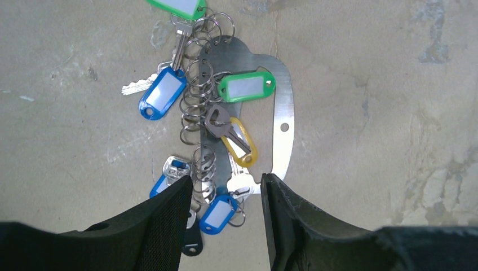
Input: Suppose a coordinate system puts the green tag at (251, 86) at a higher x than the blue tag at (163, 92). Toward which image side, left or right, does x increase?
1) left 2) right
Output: 2
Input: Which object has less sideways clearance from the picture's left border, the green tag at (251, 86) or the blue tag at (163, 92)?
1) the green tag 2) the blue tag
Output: 2
